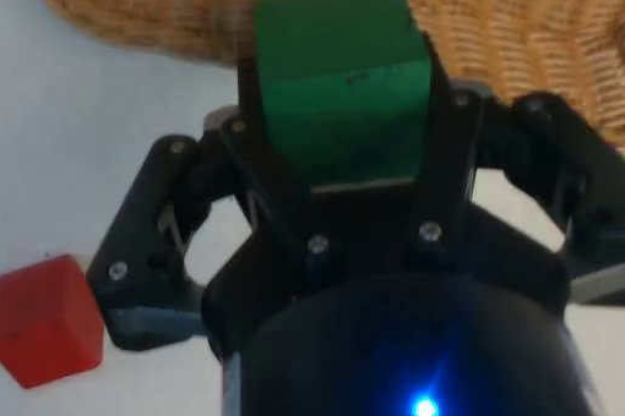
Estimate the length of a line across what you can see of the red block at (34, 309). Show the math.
Physical size ≈ 6.7 cm
Edges: (22, 268), (57, 379)
Size in pixels = √((57 - 22)² + (379 - 268)²) = 116 px
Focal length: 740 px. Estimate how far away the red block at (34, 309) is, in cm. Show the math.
Distance from the camera = focal length · physical size / size in pixels = 740 · 6.7 / 116 = 42.7 cm
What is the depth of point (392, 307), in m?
0.12
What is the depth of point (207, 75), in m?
0.37
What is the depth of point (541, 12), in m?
0.35
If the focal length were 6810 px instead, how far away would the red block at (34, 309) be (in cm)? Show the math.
Distance from the camera = focal length · physical size / size in pixels = 6810 · 6.7 / 116 = 393.3 cm
